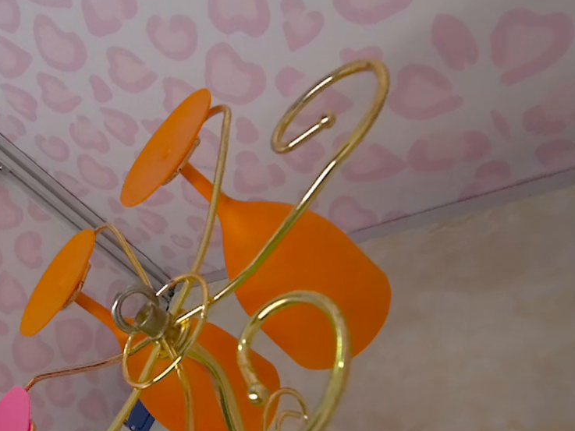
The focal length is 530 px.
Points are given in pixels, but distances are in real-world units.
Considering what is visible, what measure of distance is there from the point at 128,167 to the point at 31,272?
0.779 feet

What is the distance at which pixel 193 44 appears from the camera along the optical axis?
600 mm

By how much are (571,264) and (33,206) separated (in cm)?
72.2

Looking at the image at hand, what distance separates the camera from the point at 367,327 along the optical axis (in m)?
0.345

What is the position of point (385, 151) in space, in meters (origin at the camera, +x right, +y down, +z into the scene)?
(0.095, -0.059, 0.646)

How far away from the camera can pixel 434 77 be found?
573 millimetres

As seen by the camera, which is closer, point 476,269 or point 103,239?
point 476,269

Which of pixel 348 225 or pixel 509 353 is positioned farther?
pixel 348 225

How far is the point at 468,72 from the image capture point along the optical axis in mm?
564

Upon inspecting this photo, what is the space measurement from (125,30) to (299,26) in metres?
0.194

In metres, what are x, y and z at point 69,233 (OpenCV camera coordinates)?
(-0.380, 0.025, 0.865)

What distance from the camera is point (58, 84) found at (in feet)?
2.233

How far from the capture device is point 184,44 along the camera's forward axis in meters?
0.601

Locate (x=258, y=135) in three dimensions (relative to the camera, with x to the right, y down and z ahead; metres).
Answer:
(-0.043, -0.086, 0.669)

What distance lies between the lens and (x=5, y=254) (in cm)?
76.5

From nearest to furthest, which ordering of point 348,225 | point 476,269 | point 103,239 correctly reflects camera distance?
1. point 476,269
2. point 348,225
3. point 103,239

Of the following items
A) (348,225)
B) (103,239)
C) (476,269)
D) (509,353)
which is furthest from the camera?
(103,239)

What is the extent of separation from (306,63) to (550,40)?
198mm

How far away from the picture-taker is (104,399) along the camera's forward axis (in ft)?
2.751

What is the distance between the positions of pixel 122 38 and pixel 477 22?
1.151 feet

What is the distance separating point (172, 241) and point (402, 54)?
1.522 ft

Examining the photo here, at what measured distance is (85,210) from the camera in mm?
865

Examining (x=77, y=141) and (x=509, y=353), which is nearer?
(x=509, y=353)
